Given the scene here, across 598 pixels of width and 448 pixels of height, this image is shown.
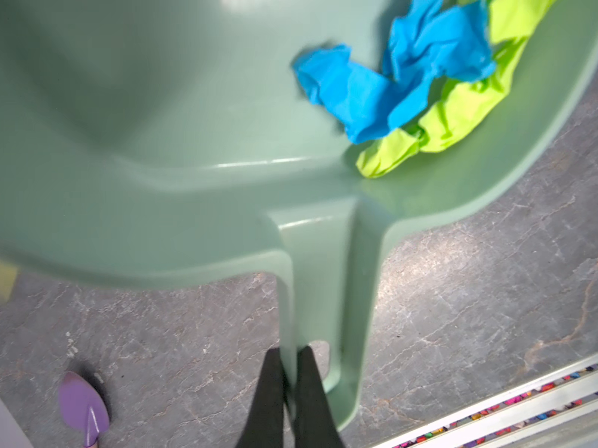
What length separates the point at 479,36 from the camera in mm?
73

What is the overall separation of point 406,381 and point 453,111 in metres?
0.32

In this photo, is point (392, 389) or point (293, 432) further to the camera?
point (392, 389)

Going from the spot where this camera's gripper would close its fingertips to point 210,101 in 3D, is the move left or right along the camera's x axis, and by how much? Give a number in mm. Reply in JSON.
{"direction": "left", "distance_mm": 18}

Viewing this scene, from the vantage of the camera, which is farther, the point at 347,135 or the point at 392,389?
the point at 392,389

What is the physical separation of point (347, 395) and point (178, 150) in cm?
9.8

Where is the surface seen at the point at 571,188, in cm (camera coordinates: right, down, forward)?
(26.6, -3.3, 26.5)

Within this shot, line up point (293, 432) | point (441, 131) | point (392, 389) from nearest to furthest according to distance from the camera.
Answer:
point (293, 432) < point (441, 131) < point (392, 389)

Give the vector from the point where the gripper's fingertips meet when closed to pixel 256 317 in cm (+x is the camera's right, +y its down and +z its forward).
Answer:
(-4.5, 5.5, 20.8)

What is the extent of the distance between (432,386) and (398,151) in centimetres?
32.2

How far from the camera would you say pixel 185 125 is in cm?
6.9

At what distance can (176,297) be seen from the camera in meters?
0.30

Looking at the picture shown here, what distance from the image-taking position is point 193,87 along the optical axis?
0.07m

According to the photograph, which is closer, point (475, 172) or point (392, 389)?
point (475, 172)

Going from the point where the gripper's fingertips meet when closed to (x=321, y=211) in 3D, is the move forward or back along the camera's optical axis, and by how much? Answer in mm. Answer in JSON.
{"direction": "back", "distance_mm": 26}

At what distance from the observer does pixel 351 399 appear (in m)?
0.09

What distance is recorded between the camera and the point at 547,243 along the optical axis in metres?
0.27

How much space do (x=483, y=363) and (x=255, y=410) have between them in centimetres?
33.3

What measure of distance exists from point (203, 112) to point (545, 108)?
0.306 ft

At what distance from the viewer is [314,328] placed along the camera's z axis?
8.3cm

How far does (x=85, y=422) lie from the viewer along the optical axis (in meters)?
0.34

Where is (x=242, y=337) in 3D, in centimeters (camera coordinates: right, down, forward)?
(-7.1, 13.1, 30.8)

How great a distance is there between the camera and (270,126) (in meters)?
0.08

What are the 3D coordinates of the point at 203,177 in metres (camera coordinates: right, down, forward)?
(-0.029, -0.013, 0.075)

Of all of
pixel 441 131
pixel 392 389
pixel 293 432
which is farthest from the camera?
pixel 392 389

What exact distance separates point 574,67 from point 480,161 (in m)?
0.03

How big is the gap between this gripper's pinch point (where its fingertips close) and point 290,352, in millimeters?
25
